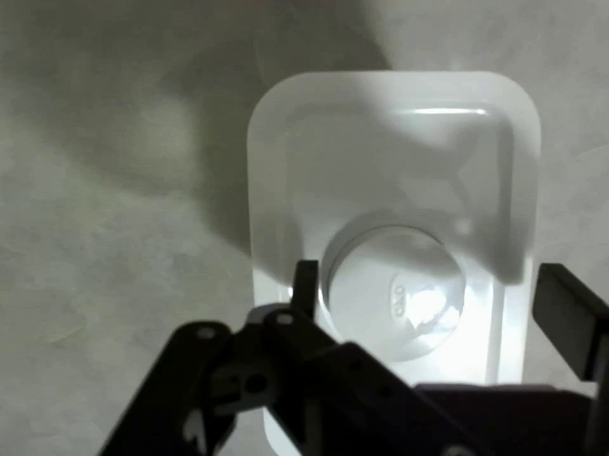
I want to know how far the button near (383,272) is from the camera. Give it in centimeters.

17.3 cm

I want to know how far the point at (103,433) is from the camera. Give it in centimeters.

38.4 cm

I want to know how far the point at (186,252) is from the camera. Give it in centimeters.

34.5 cm

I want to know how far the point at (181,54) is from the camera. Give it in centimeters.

31.1 cm

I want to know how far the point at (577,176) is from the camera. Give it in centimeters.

32.1 cm

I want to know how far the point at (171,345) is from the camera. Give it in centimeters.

10.9 cm

